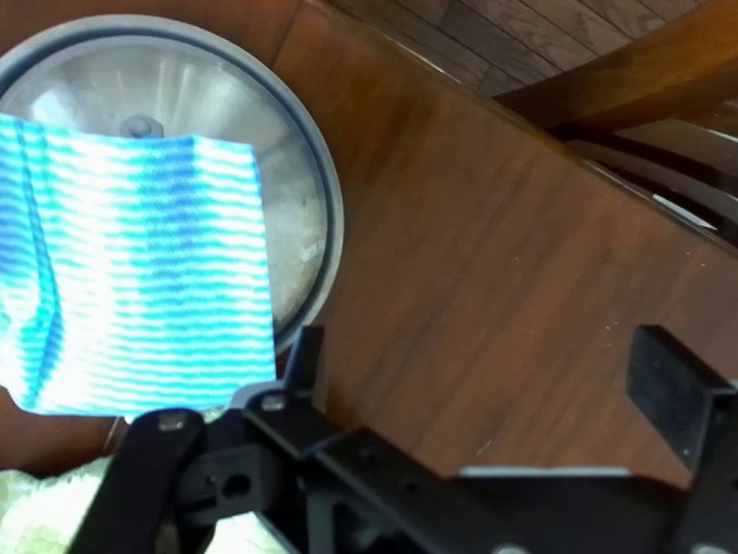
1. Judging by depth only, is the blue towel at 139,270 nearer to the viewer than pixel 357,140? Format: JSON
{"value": true}
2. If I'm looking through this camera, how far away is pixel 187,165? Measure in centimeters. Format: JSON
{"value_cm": 22.8}
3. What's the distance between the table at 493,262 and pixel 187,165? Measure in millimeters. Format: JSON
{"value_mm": 182}
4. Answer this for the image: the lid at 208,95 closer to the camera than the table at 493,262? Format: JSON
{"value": true}
